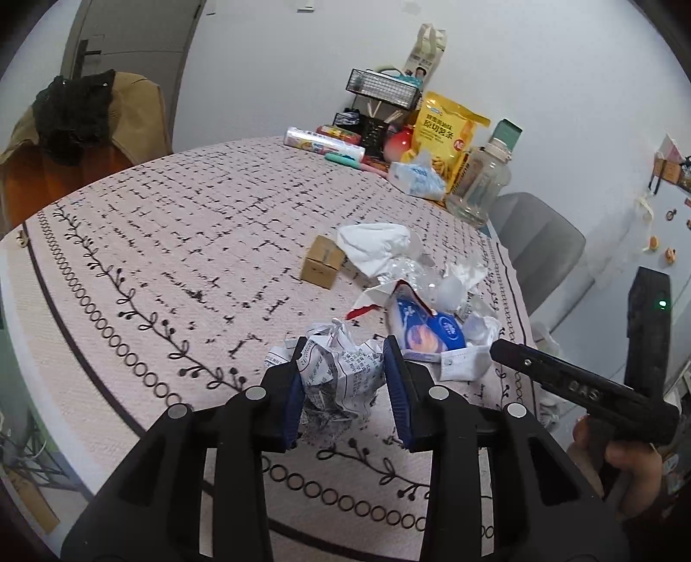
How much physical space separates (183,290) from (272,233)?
0.417 feet

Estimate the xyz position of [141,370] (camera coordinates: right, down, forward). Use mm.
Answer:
(-134, 61, 129)

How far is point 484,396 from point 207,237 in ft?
1.048

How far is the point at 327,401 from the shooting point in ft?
0.358

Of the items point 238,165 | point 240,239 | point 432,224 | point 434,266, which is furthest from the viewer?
point 432,224

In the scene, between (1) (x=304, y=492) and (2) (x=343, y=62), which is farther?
(2) (x=343, y=62)

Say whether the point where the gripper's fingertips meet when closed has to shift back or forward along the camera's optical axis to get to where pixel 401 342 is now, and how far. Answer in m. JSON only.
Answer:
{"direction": "forward", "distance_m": 0.078}

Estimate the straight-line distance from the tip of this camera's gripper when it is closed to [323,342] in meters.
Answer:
0.020

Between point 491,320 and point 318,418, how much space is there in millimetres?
192

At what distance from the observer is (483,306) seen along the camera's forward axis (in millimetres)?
323

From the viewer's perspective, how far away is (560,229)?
0.679 metres

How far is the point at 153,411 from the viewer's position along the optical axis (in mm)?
115

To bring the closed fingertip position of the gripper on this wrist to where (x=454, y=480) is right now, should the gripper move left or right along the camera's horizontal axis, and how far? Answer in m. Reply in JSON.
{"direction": "right", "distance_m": 0.024}

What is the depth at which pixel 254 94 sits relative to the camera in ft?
3.497

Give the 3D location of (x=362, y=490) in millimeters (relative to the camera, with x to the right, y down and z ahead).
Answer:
(11, 129, 123)

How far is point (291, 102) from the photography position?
1040 mm

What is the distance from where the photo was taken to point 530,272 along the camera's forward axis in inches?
28.88

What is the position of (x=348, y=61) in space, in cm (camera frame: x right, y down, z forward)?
(1.6, -92.5, 86.2)

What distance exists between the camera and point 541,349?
906 millimetres

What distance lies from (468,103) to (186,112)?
1.603 m

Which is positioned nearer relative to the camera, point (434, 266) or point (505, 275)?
point (434, 266)

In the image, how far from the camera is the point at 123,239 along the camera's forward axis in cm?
20.2

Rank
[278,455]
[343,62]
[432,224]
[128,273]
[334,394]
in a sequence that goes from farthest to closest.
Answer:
[343,62], [432,224], [128,273], [278,455], [334,394]

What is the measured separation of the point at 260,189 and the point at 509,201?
936mm

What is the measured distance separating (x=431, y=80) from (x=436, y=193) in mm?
608

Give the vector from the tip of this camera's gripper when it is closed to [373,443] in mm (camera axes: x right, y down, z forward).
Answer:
(20, 75, 21)
